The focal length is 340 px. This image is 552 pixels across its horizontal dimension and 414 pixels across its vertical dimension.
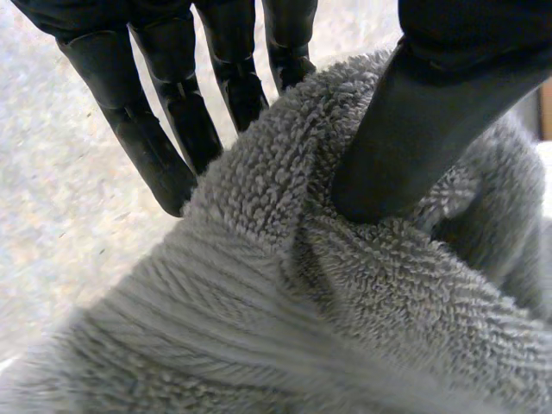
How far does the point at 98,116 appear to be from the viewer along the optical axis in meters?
0.557

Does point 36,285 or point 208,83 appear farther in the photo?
point 208,83

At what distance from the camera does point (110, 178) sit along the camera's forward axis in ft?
1.890

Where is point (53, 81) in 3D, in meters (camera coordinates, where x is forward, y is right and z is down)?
(0.522, -0.347, -0.200)

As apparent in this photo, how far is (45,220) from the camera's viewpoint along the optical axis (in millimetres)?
538

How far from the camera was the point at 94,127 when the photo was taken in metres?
0.555

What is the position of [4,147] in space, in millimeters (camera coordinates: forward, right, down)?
(503, -408, -94)

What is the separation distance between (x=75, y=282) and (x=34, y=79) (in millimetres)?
328

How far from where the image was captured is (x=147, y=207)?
24.01 inches

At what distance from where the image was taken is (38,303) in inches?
21.55

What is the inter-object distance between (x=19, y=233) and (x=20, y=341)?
0.178 metres

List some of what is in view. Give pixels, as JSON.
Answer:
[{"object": "terry cloth", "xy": [260, 328]}]

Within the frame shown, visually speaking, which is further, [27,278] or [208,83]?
[208,83]

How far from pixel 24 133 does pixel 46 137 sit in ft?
0.091

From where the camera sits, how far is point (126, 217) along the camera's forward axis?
595 millimetres

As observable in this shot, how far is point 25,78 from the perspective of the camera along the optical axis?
0.505m

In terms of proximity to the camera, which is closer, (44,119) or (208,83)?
(44,119)

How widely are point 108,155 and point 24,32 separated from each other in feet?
0.675
